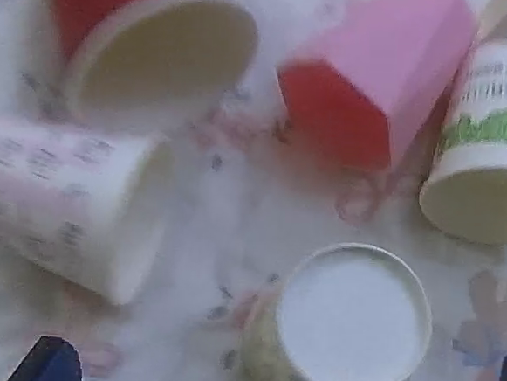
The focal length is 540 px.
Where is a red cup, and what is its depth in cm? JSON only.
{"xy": [138, 21], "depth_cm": 18.3}
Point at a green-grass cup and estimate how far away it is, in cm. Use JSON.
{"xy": [504, 152], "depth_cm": 20.8}
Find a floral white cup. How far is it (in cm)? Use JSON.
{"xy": [68, 204], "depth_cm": 17.6}
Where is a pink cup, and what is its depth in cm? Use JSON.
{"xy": [382, 73], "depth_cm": 21.9}
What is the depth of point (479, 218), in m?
0.245
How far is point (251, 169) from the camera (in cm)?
25.8
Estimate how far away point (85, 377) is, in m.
0.211
